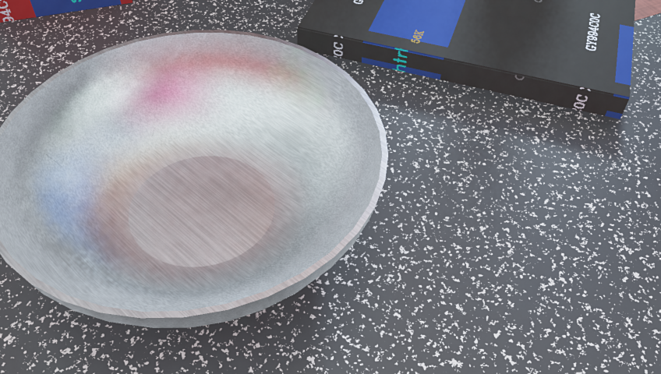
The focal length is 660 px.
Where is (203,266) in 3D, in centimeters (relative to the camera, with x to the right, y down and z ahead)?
(-6.5, 4.0, 33.7)

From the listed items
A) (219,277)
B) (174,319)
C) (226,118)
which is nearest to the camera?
(174,319)

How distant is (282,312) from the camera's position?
0.324 meters

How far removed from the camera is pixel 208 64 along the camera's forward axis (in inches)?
15.77

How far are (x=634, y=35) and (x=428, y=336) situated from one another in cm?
30.3

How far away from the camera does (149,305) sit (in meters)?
0.308

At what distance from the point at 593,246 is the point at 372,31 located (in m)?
0.203

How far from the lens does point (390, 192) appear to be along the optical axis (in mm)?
378

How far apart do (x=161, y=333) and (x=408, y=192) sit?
0.154m

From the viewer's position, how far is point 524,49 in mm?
441

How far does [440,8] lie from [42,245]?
0.306m

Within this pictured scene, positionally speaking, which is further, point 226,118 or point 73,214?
point 226,118

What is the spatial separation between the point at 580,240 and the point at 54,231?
0.899ft

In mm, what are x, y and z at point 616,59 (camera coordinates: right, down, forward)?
(187, -84, 435)

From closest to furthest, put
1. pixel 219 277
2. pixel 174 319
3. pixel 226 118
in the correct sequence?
pixel 174 319, pixel 219 277, pixel 226 118

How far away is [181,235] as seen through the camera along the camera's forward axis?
0.350m

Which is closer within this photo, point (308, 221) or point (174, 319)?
point (174, 319)

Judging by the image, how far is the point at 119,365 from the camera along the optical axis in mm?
304

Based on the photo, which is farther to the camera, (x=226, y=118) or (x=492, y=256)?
(x=226, y=118)

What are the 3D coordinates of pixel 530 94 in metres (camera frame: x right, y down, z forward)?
(0.130, -0.060, 0.431)

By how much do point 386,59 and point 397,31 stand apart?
22 mm

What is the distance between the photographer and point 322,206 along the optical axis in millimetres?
355

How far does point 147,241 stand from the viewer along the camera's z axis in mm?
347
